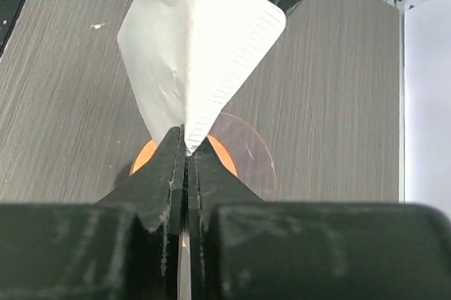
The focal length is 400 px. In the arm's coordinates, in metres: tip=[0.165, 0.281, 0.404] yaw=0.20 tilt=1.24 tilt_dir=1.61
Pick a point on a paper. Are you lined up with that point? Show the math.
Paper: at (195, 32)
Spot straight below the gripper: (186, 140)
Error right in the picture ≈ -0.010 m (measured in the arm's xy plane; from this camera angle, the point appears right of the landing spot)
Error up in the picture ≈ 0.031 m
Picture right, in the arm's axes = (cos(yaw), sin(yaw)) = (cos(0.20), sin(0.20)) = (0.980, 0.199)
Picture up, in the arm's axes = (-sin(yaw), cos(yaw)) = (-0.199, 0.980)
Move = error right × picture right + error up × picture up = -0.010 × (0.980, 0.199) + 0.031 × (-0.199, 0.980) = (-0.016, 0.028) m
New position = tip + move = (0.165, 0.281) + (-0.016, 0.028) = (0.149, 0.309) m
Length of the move = √((-0.016)² + 0.028²) = 0.032 m
Lined up (within 0.02 m)? 0.032 ≥ 0.02, so no
